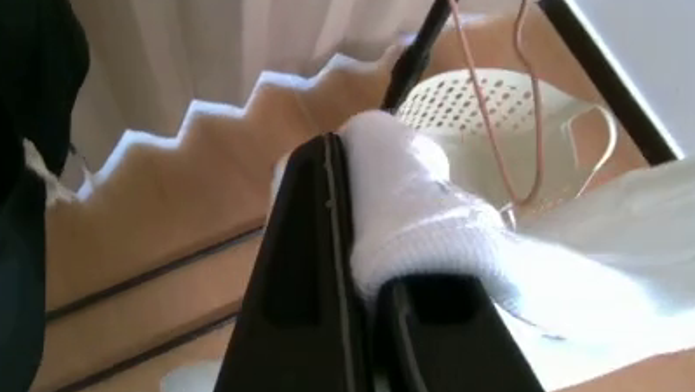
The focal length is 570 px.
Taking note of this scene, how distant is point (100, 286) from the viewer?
1.256 m

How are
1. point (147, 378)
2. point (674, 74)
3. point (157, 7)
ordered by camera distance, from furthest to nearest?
point (674, 74), point (147, 378), point (157, 7)

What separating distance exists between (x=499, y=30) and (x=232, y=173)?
92.0 cm

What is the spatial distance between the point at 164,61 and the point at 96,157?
12.60 inches

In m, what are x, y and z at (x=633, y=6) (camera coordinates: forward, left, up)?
(1.514, -0.737, 0.495)

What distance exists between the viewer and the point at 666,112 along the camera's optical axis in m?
1.551

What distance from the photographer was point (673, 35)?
1.445m

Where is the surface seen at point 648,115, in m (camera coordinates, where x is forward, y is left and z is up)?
(1.598, -0.812, 0.220)

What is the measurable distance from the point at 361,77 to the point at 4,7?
122.2 centimetres

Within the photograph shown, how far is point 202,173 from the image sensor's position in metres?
1.395

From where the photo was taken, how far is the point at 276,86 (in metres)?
1.517

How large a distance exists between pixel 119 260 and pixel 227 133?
1.350 ft

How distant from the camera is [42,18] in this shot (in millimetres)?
456

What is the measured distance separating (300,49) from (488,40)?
655mm

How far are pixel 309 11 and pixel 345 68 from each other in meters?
0.377

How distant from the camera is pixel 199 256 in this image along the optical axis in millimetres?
1312

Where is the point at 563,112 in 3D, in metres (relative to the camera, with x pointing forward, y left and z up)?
(1.268, -0.465, 0.184)

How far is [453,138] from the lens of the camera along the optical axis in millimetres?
1501

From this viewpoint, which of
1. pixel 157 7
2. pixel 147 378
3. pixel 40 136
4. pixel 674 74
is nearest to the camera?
pixel 40 136

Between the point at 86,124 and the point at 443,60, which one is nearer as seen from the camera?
the point at 86,124

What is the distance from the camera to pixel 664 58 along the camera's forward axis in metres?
1.495

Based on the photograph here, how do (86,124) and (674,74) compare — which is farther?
(674,74)
